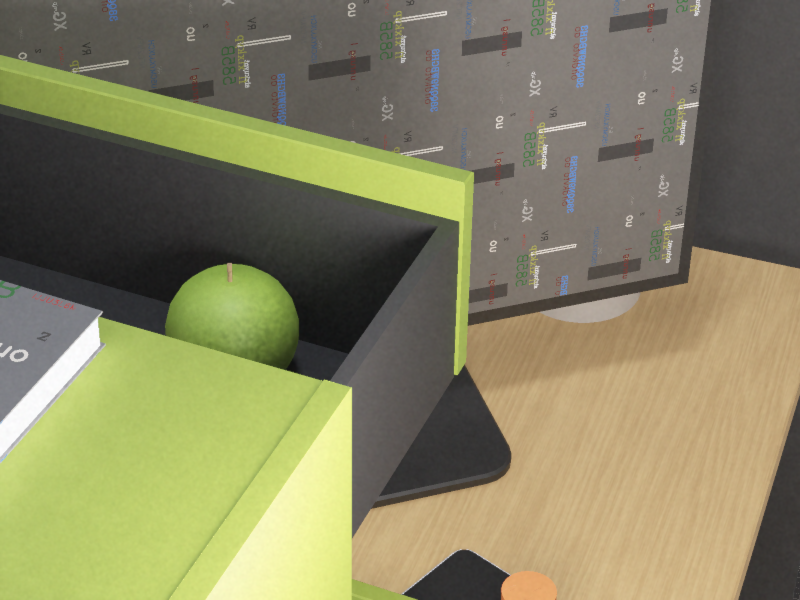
Between the surface at (493, 87) and the surface at (347, 170), the distance is 12.7 inches.
From the camera, the surface at (493, 87) is more distant than the surface at (191, 537) by 21.2 inches.
The distance from the camera to the surface at (230, 343) comes out to 39.8 inches.
The distance from the camera to the surface at (472, 298) comes out to 56.0 inches.
The image puts the surface at (444, 423) at a depth of 57.3 inches.
In the depth comparison of the surface at (347, 170) and the surface at (50, 7), the closer one is the surface at (347, 170).
The distance from the surface at (230, 343) to the surface at (191, 537) is 9.4 inches.
